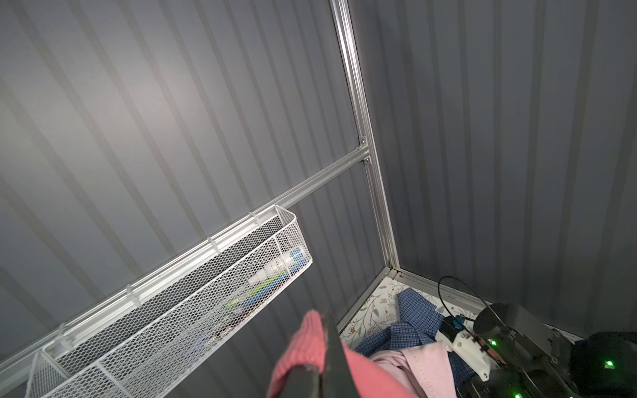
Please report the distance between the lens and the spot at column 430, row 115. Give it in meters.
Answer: Approx. 0.565 meters.
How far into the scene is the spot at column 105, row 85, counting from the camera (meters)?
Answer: Approx. 0.334 meters.
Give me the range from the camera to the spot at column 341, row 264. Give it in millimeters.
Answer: Approx. 724 millimeters.
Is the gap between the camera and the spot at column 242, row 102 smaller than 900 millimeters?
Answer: Yes.
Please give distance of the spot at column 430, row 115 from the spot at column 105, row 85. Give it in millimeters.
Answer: Approx. 647 millimeters.
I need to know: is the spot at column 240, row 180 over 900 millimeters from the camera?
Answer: No.
